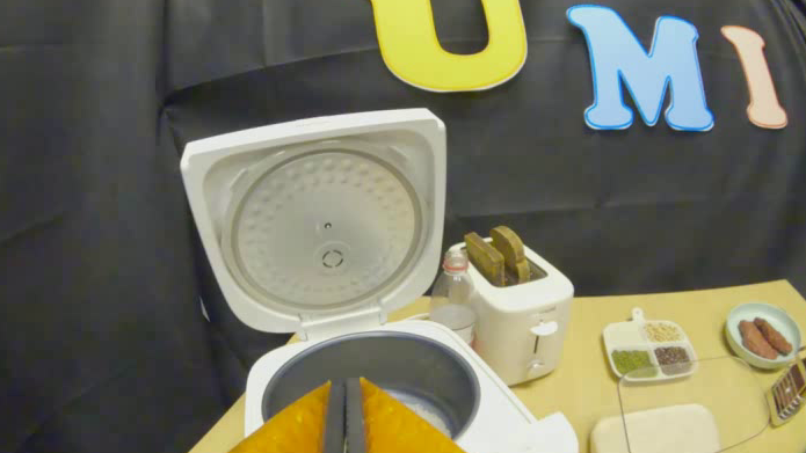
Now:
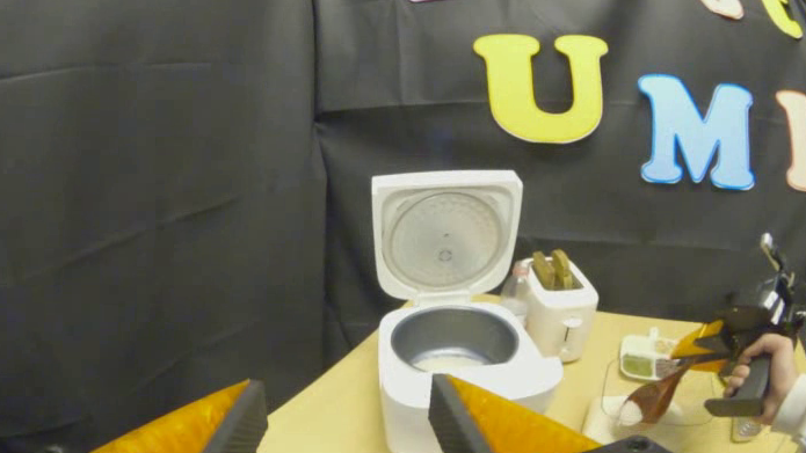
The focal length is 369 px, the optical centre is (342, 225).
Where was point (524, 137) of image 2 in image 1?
[430, 87]
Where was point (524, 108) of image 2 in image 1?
[426, 51]
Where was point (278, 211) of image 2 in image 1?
[125, 221]
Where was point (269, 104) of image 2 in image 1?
[103, 87]
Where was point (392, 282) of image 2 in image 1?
[254, 309]
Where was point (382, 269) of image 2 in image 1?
[232, 291]
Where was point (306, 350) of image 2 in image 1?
[201, 389]
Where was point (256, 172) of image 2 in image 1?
[88, 172]
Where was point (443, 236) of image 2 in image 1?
[324, 228]
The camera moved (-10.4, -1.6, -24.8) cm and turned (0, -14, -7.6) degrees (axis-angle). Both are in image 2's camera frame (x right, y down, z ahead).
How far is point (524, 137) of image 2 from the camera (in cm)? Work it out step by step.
Match in image 1: (430, 87)
Lens distortion: too large to triangulate
Depth by eye: about 88.6 cm
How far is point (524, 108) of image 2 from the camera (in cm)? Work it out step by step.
Match in image 1: (426, 51)
Lens distortion: too large to triangulate
Depth by eye: about 86.0 cm
